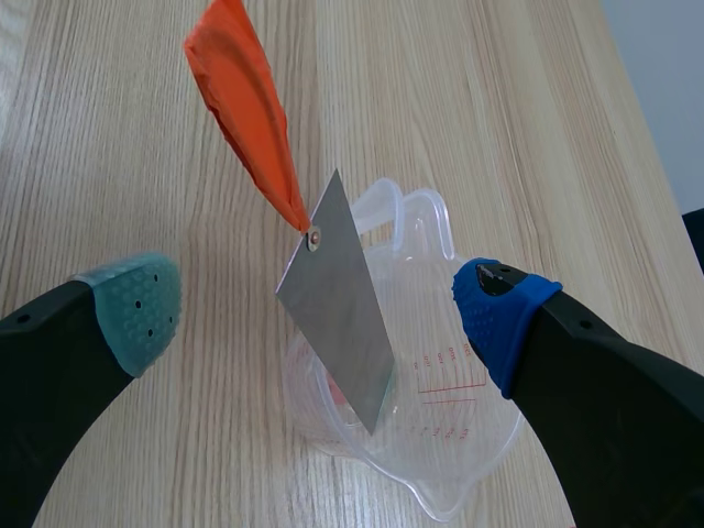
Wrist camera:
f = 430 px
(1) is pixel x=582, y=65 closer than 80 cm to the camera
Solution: Yes
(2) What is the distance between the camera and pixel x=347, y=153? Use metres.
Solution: 0.290
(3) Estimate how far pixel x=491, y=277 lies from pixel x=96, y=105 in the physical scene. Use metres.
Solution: 0.234
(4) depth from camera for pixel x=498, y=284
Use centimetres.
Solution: 10.3
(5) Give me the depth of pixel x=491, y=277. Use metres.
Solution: 0.104
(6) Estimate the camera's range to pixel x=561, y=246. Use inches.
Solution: 13.7
